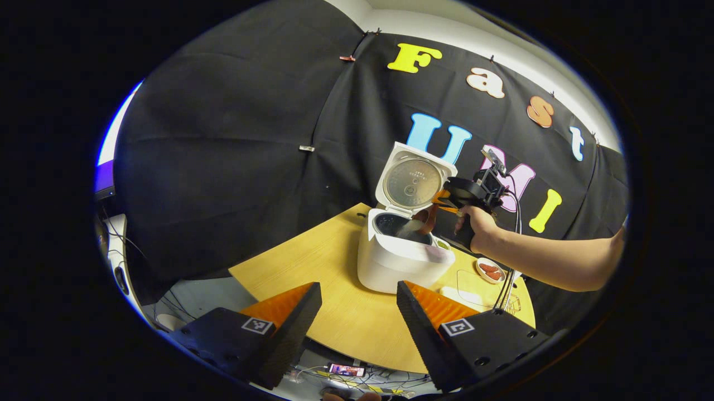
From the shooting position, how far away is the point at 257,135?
0.62 m

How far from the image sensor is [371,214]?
1.865ft

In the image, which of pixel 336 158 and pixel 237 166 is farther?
pixel 336 158

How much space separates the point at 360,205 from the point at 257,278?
2.282 ft

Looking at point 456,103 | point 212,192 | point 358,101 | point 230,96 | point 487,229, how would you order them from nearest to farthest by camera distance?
point 487,229, point 230,96, point 212,192, point 456,103, point 358,101

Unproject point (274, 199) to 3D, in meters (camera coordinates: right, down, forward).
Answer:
(-0.447, -0.031, 0.884)

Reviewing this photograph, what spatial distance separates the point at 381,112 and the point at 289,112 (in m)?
0.48

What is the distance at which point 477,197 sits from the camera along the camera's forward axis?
277mm

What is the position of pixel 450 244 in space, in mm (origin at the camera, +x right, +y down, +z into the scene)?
(534, 265, 902)

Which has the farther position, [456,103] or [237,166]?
[456,103]

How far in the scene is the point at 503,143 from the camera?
66.2 centimetres

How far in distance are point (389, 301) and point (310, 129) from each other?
967mm

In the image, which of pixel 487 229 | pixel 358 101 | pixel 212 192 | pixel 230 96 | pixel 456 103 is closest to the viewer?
pixel 487 229

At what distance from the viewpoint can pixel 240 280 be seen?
31.8cm

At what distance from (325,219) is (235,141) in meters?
0.75

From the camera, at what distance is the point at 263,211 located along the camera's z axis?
844 millimetres

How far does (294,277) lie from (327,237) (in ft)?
0.76

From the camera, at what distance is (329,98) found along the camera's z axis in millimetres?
857

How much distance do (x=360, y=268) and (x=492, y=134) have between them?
968 millimetres

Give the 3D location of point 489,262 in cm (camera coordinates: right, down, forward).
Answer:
(71.4, 36.0, 72.0)

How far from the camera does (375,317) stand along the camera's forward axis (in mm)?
349

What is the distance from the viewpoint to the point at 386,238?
39.2 centimetres

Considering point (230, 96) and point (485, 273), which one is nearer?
point (230, 96)
